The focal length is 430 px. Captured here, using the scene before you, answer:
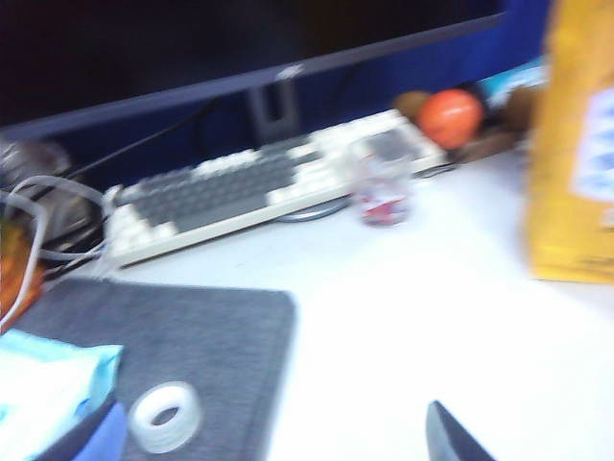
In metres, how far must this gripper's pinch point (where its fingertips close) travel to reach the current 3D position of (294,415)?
0.265

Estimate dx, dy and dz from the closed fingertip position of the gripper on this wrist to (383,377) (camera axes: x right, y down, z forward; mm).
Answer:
(65, 81, 261)

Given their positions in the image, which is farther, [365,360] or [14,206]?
[14,206]

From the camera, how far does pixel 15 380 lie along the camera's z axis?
1.033ft

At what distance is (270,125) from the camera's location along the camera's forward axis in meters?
0.638

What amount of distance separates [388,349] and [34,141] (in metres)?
0.447

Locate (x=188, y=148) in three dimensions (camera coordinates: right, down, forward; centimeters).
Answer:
(-19.0, -12.5, 65.3)

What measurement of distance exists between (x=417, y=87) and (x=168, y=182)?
0.434 m

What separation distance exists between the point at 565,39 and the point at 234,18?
1.025 ft

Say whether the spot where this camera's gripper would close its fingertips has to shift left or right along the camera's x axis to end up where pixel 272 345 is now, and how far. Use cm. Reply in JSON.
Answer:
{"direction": "left", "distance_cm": 2.6}

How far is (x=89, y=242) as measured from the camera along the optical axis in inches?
20.77

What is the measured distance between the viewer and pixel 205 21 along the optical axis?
1.477 feet

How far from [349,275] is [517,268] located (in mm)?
169

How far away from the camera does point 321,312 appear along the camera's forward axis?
1.394ft

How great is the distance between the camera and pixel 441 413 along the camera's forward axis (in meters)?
0.088

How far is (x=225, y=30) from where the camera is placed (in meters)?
0.462

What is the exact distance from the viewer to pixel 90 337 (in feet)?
1.308

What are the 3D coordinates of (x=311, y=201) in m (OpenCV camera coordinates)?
(-0.005, -0.039, 0.556)

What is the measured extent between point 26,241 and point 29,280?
0.146 ft

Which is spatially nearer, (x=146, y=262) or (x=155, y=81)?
(x=155, y=81)

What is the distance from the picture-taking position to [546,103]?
37.2cm

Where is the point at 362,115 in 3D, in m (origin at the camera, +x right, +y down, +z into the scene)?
(0.077, -0.191, 0.717)

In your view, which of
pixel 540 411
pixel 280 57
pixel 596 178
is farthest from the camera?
pixel 280 57

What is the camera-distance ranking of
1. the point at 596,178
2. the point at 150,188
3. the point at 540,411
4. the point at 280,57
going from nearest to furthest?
1. the point at 540,411
2. the point at 596,178
3. the point at 280,57
4. the point at 150,188

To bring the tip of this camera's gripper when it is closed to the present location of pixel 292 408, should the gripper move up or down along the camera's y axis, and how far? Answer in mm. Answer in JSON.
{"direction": "down", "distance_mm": 101}

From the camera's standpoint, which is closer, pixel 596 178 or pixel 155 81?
pixel 596 178

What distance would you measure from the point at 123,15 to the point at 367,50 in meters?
0.272
